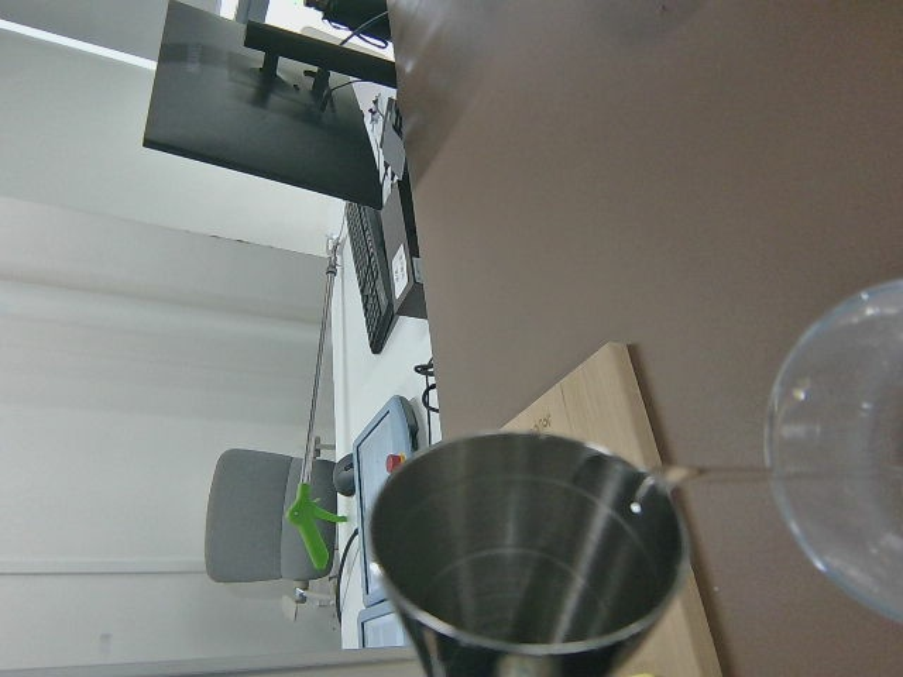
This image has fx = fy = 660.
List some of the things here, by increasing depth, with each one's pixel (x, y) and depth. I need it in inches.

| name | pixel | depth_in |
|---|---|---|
| clear glass bowl | [834, 442] | 6.0 |
| wooden cutting board | [600, 402] | 18.7 |
| black monitor | [212, 99] | 36.5 |
| blue gray control panel | [380, 626] | 39.3 |
| black computer box | [400, 233] | 41.8 |
| blue gray control panel | [390, 439] | 42.4 |
| black computer mouse | [343, 471] | 50.7 |
| black keyboard | [367, 244] | 52.1 |
| gray office chair | [249, 535] | 86.8 |

